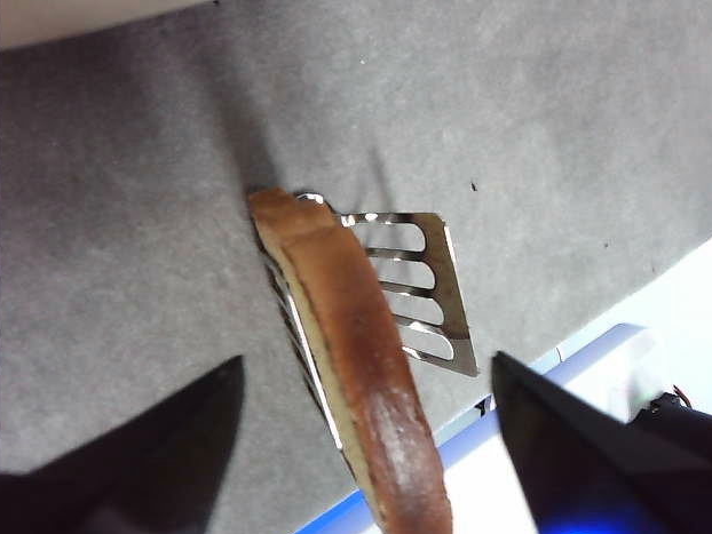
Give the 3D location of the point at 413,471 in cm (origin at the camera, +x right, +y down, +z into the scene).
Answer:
(1.3, 4.6, 11.7)

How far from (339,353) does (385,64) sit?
195 millimetres

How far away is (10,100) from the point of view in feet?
0.65

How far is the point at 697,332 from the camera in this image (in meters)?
0.43

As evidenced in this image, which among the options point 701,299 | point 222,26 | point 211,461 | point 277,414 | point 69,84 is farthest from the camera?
point 701,299

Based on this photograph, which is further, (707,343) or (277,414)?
(707,343)

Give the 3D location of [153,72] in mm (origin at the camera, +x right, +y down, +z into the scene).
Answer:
(-84, -81, 220)

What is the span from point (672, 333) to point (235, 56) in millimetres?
389

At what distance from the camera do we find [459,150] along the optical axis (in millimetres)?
296

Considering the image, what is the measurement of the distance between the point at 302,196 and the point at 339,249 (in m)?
0.13

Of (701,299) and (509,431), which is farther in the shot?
(701,299)

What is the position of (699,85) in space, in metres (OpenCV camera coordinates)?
(0.263, -0.139, 0.393)

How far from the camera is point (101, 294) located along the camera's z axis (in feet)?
0.72

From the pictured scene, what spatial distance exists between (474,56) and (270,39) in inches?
4.71

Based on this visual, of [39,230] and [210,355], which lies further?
[210,355]

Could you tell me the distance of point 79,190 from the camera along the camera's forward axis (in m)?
0.21

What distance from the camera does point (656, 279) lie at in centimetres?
39.8

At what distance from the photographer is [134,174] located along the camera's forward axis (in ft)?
0.72

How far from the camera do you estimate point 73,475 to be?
0.08 m

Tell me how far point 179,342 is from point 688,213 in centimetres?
38.8

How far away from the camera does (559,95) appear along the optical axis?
0.33m

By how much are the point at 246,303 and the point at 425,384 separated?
12.1 cm

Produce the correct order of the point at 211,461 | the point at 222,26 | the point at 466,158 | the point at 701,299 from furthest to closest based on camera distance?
the point at 701,299 → the point at 466,158 → the point at 222,26 → the point at 211,461
